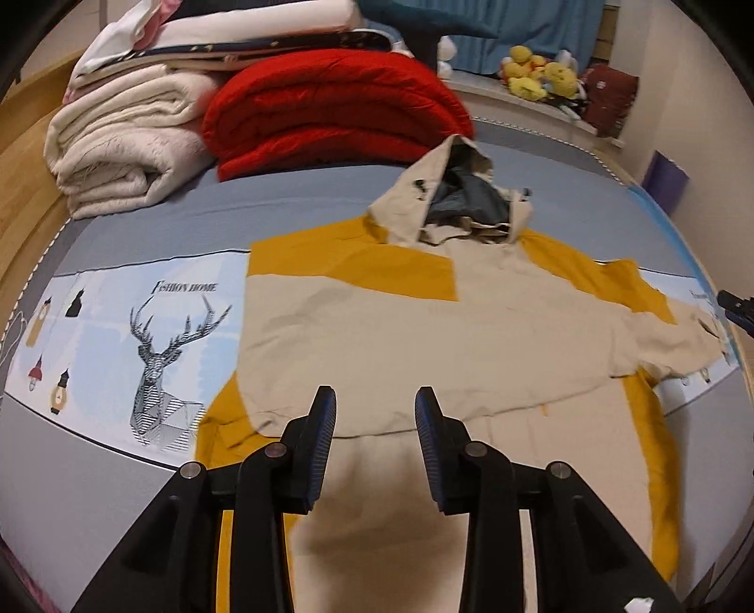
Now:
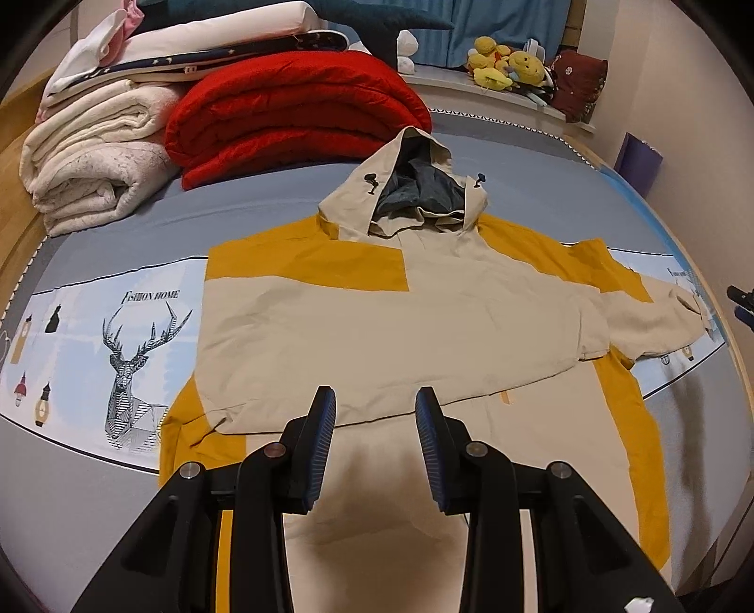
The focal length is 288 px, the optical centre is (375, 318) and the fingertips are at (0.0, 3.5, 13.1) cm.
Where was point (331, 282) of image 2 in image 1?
[381, 287]
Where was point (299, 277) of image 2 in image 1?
[350, 280]
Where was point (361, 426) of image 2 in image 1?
[412, 434]
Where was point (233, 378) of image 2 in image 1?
[279, 380]
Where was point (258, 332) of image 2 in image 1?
[306, 334]
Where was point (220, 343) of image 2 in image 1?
[266, 342]
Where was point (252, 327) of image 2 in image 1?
[300, 328]
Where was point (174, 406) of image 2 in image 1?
[213, 406]
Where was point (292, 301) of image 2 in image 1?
[342, 303]
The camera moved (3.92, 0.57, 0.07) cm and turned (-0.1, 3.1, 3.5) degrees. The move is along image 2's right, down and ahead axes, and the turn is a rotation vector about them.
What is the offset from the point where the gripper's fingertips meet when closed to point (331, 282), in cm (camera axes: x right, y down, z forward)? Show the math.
Same point in image 1: (381, 287)
Lens distortion: small
With the camera's turn undone = (381, 287) rotated by (0.1, -3.1, -3.5) degrees = (364, 287)
Disparity in x = 364 - 331 = 33 px
Pixels from centre = 364 - 375 = -11 px
Depth = (focal length * move right - pixels from centre * move ahead) / disparity = (288 * 3.92 - (-11) * 0.07) / 33 = (1128.96 - (-0.77)) / 33 = 1129.73 / 33 = 34.2 cm
Right of the camera = (x - centre x) * depth / focal length = (331 - 375) * 34.2 / 288 = -5.2 cm
Down from the camera = (y - centre y) * depth / focal length = (282 - 318) * 34.2 / 288 = -4.3 cm
Offset = (right, down, depth) - fingertips = (-5.2, -4.3, 34.2) - (0.0, 3.5, 13.1) = (-5.2, -7.8, 21.1) cm
Would closing now pinch that exact spot? no
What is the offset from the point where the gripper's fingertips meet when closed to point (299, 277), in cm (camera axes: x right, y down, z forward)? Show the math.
Same point in image 1: (350, 280)
Lens distortion: small
With the camera's turn undone = (350, 280) rotated by (0.1, -3.1, -3.5) degrees = (332, 281)
Disparity in x = 332 - 299 = 33 px
Pixels from centre = 332 - 375 = -43 px
Depth = (focal length * move right - pixels from centre * move ahead) / disparity = (288 * 3.92 - (-43) * 0.07) / 33 = (1128.96 - (-3.01)) / 33 = 1131.97 / 33 = 34.3 cm
Right of the camera: about -9.2 cm
Down from the camera: about -5.0 cm
Offset = (right, down, depth) - fingertips = (-9.2, -5.0, 34.3) - (0.0, 3.5, 13.1) = (-9.2, -8.5, 21.2) cm
Would closing now pinch that exact spot? no
